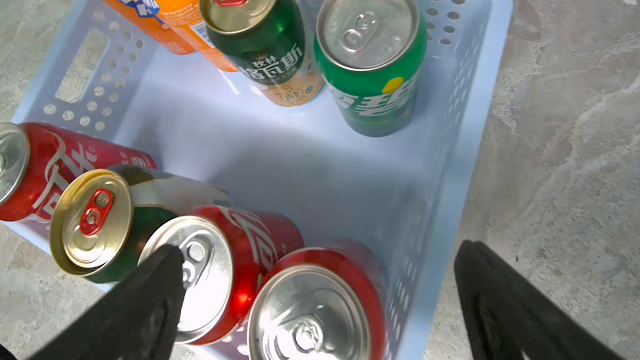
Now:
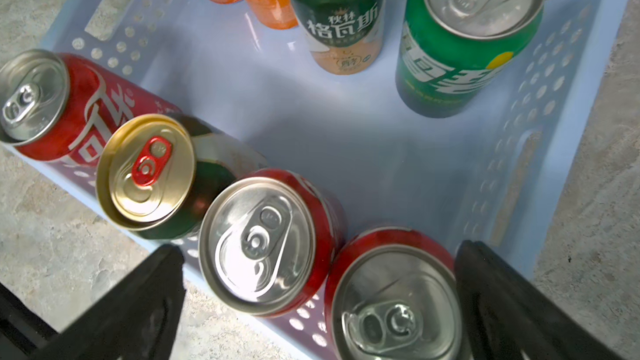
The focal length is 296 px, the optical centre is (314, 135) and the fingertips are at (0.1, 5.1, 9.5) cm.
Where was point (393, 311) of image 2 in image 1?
[299, 327]
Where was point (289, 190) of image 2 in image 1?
[210, 225]
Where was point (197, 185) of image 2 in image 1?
[135, 229]
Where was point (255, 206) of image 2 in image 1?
[183, 242]
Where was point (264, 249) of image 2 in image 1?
[190, 281]
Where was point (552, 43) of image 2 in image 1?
[466, 57]
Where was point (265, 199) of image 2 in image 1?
[191, 236]
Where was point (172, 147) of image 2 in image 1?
[114, 196]
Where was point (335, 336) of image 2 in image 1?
[253, 355]
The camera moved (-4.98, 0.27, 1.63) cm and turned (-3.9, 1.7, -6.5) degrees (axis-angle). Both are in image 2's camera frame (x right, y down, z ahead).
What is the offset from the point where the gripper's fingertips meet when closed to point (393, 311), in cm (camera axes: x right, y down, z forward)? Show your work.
In image 1: (299, 327)
Lens distortion: small
Without the rotation = (299, 327) rotated by (3.9, -1.7, 6.5) degrees = (271, 297)
Parallax in x = 271 - 393 = -122 px
Pixels from centre = 271 - 314 = -43 px
Depth = (focal length * move right - pixels from centre * move ahead) / parallax = (296 * (-4.98) - (-43) * 1.63) / (-122) = (-1474.08 - (-70.09)) / (-122) = -1403.99 / (-122) = 11.5 cm
Right of the camera ≈ 3.1 cm
Down from the camera ≈ 6.4 cm
Offset = (right, down, depth) - fingertips = (3.1, 6.4, 11.5) - (0.1, 5.1, 9.5) = (3.0, 1.3, 2.0) cm
If I closed now, would that point be between the fingertips? no
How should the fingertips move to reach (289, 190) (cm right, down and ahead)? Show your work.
In image 1: (210, 225)
Lens distortion: small
Without the rotation = (210, 225) rotated by (3.9, -1.7, 6.5) degrees = (194, 192)
Parallax in x = 194 - 289 = -95 px
Pixels from centre = 194 - 314 = -120 px
Depth = (focal length * move right - pixels from centre * move ahead) / parallax = (296 * (-4.98) - (-120) * 1.63) / (-95) = (-1474.08 - (-195.6)) / (-95) = -1278.48 / (-95) = 13.5 cm
Right of the camera ≈ -1.1 cm
Down from the camera ≈ 2.3 cm
Offset = (right, down, depth) - fingertips = (-1.1, 2.3, 13.5) - (0.1, 5.1, 9.5) = (-1.2, -2.8, 4.0) cm
If I closed now, would that point be between the fingertips? no
